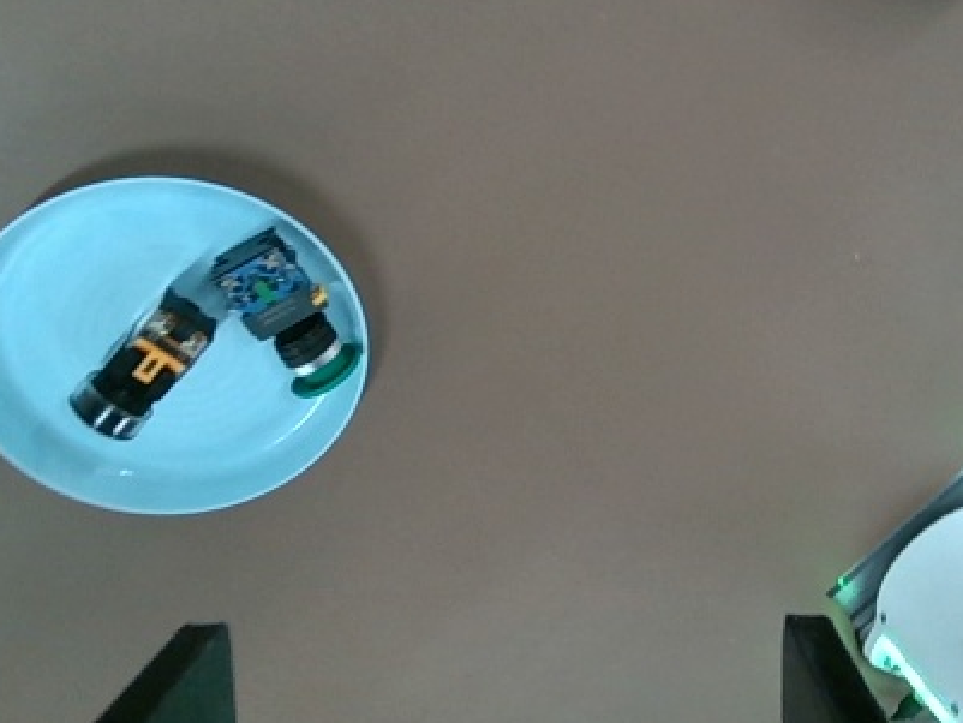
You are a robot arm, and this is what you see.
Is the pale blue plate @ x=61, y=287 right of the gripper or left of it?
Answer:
left
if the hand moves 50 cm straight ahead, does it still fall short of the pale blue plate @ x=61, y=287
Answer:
nope
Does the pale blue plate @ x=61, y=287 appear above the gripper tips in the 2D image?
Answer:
yep
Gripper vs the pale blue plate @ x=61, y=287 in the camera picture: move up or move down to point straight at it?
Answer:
up
